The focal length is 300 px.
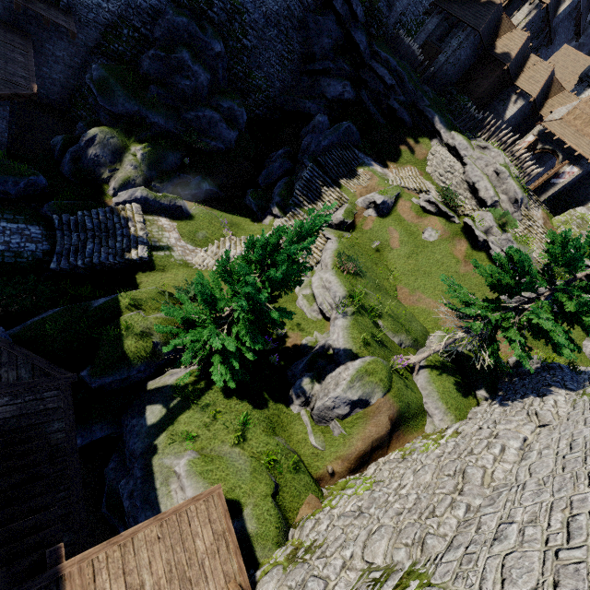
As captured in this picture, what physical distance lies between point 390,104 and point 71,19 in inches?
949

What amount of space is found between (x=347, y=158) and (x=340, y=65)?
8.51 metres

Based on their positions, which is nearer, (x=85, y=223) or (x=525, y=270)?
(x=525, y=270)

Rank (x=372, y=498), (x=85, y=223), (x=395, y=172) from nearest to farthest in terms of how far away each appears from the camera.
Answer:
(x=372, y=498), (x=85, y=223), (x=395, y=172)

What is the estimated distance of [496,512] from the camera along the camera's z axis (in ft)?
19.1

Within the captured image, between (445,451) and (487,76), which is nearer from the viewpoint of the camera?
(445,451)

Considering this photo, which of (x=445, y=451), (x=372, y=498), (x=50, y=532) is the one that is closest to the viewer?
(x=50, y=532)

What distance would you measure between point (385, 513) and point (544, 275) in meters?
10.3

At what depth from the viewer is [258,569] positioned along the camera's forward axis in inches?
294

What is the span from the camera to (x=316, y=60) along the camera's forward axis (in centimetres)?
2572

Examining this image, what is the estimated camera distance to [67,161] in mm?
17891

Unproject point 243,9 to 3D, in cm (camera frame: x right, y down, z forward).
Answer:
(-374, -2085, 2156)

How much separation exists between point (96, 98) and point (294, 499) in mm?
25300

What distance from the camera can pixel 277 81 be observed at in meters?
26.2

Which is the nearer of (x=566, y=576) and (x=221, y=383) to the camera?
(x=566, y=576)

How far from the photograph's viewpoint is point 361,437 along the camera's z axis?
10.3 metres

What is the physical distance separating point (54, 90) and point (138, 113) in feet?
23.5

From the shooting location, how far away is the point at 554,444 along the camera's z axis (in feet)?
24.5

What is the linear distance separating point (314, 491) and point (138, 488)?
17.8 feet

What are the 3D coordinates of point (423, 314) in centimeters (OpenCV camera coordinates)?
(794, 122, 1822)

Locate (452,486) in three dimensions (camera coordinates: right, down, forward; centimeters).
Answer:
(389, 473, 729)

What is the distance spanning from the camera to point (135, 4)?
19156mm

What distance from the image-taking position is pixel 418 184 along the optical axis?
81.4ft
